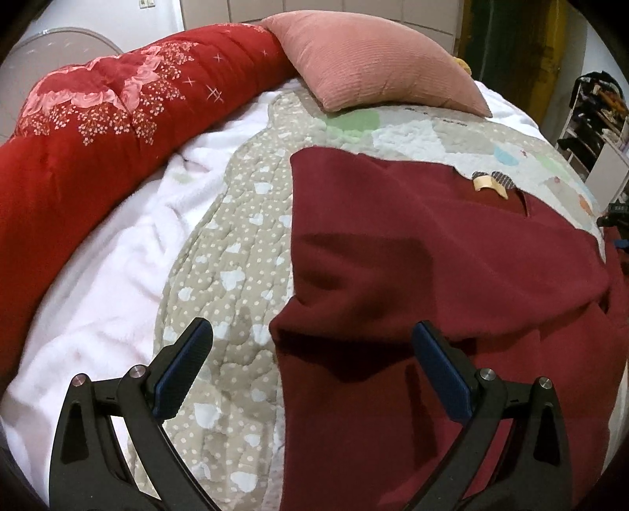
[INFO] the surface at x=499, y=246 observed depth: 5.6 in
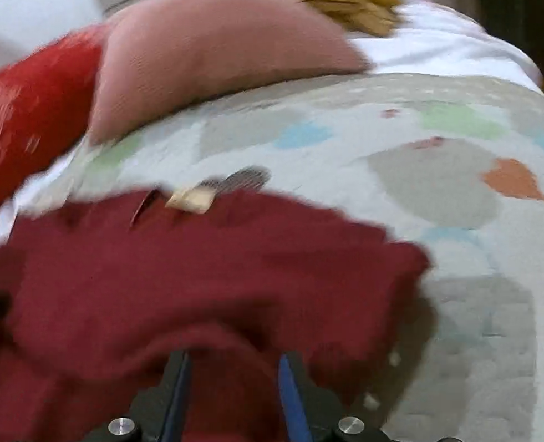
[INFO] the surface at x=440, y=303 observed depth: 7.3 in
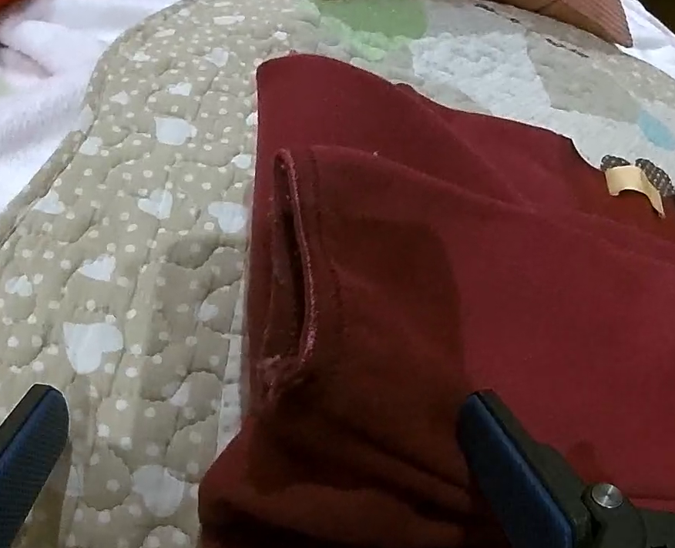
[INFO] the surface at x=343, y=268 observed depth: 4.3 in
